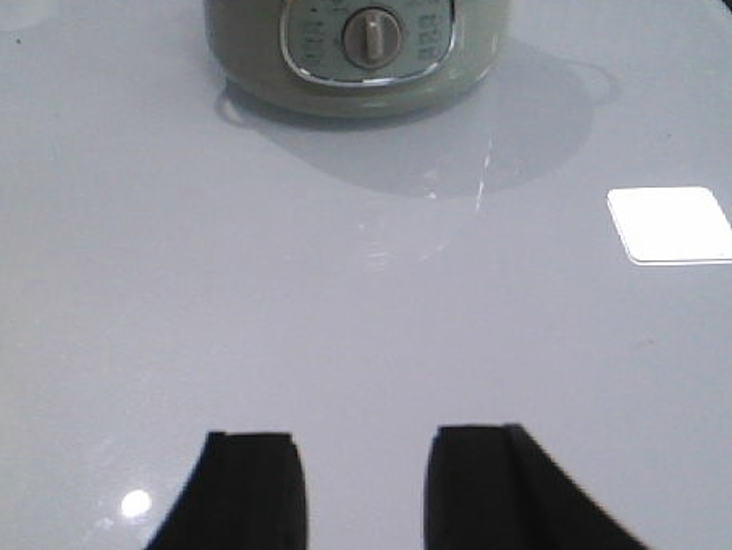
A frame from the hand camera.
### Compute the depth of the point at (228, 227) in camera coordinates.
I'd say 20.7 inches.

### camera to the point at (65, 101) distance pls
Roughly 25.3 inches.

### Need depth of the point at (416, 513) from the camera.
I'd say 14.8 inches.

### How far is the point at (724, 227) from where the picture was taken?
The camera is 20.8 inches from the point at (724, 227).

